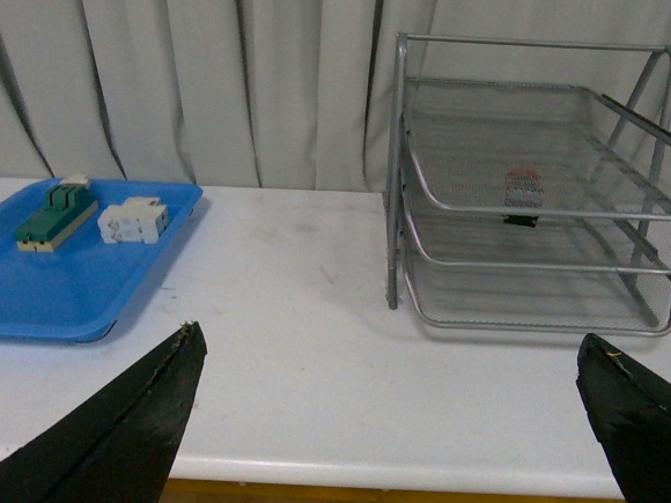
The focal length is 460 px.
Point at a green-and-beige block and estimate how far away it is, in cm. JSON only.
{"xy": [53, 217], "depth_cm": 59.1}
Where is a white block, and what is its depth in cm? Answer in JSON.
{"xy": [132, 222], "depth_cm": 58.4}
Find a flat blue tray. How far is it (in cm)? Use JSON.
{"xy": [78, 283], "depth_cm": 52.5}
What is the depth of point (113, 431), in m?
0.068
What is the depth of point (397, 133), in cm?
48.7
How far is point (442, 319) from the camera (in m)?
0.486
